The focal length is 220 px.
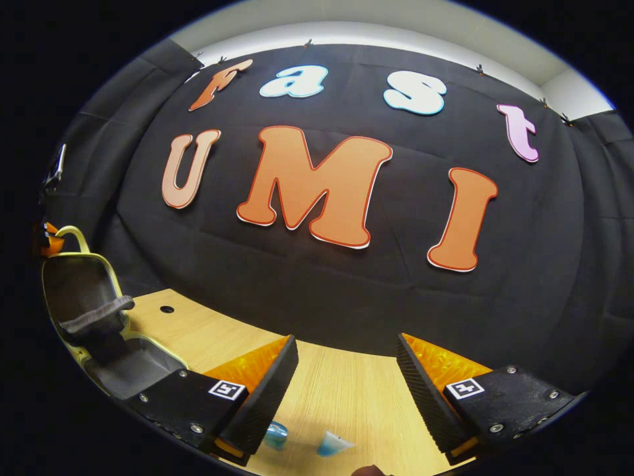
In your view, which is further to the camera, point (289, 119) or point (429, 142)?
point (289, 119)

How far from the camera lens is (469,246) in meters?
0.457

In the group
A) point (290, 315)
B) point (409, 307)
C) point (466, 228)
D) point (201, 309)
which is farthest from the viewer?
point (201, 309)

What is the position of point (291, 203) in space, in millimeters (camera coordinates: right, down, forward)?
(-66, -98, 529)

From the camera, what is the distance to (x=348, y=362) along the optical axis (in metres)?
0.531

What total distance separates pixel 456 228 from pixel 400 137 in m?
0.313

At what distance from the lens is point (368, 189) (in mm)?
489

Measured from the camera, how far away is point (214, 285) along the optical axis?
635mm

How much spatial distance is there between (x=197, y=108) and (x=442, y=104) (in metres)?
0.916

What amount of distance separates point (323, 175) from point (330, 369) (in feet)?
1.949

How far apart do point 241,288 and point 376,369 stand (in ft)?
1.630

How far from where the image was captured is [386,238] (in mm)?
495

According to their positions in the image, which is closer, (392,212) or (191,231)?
(392,212)

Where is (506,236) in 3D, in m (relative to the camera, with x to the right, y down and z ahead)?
(0.546, -0.011, 0.432)

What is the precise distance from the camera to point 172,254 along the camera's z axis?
655mm

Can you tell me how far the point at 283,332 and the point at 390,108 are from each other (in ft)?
2.789

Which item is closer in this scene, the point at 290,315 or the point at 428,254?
the point at 428,254

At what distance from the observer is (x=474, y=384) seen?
0.158 feet

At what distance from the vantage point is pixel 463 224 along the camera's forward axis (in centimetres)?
45.8

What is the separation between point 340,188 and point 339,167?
0.061 m

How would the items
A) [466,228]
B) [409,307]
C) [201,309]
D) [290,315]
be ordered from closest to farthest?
[466,228]
[409,307]
[290,315]
[201,309]

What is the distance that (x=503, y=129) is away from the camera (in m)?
0.399

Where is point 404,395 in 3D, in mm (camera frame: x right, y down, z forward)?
(211, 473, 372)
